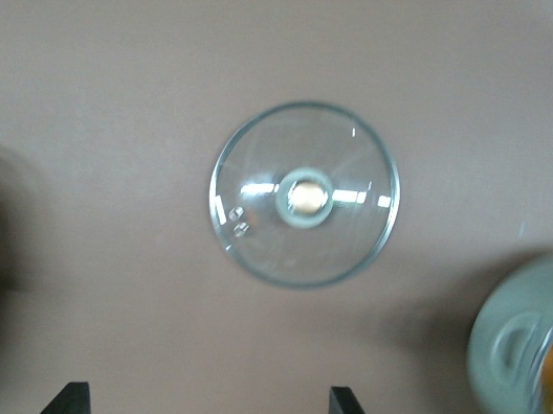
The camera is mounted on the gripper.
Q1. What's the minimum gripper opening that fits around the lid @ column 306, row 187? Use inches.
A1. 9.6 inches.

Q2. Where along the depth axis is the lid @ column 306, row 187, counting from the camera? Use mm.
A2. 523 millimeters.

